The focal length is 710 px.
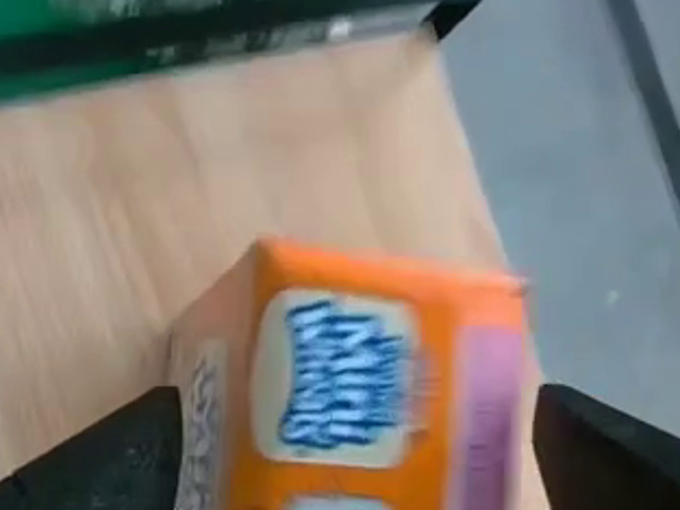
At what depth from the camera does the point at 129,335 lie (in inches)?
8.03

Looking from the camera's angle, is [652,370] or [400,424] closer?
[400,424]

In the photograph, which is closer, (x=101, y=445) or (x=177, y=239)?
(x=101, y=445)

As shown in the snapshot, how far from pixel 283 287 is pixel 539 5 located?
159.9 cm

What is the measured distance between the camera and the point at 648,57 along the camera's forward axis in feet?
5.290

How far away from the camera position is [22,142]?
20.5cm

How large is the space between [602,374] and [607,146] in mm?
478

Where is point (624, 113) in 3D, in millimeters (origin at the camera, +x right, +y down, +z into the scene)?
(604, -298, 1557)

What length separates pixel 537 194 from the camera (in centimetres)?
144.5

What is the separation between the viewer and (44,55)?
0.592 ft

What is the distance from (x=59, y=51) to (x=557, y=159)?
140.0 centimetres

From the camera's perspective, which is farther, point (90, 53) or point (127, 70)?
point (127, 70)

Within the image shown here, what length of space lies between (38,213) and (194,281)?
0.049 m

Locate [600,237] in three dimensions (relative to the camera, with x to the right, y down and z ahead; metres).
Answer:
(0.529, -0.033, 1.473)

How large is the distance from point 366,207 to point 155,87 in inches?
3.00

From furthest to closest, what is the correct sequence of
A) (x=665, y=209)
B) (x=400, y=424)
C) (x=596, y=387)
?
1. (x=665, y=209)
2. (x=596, y=387)
3. (x=400, y=424)

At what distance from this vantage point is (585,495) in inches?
3.59

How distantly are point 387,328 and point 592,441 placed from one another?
3.0 cm

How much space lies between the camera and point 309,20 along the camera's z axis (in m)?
0.208

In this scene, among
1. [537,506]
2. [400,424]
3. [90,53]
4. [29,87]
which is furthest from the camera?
[537,506]

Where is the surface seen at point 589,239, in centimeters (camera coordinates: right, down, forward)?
(50.4, -2.9, 146.3)

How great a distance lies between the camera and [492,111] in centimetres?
145.1

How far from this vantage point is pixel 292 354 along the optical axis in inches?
3.61
